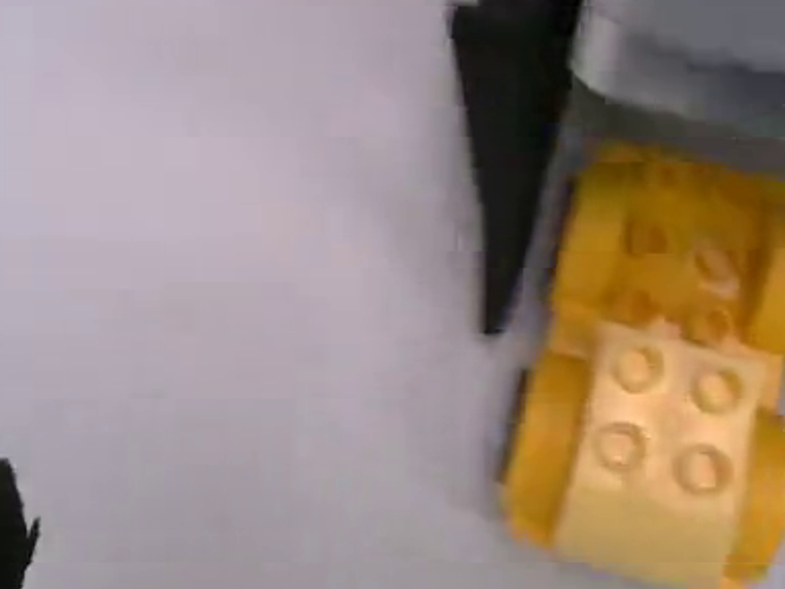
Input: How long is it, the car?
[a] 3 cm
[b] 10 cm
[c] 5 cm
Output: [b] 10 cm
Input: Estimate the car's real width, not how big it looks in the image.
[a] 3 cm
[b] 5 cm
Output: [b] 5 cm
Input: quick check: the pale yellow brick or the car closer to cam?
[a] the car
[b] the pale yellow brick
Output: [b] the pale yellow brick
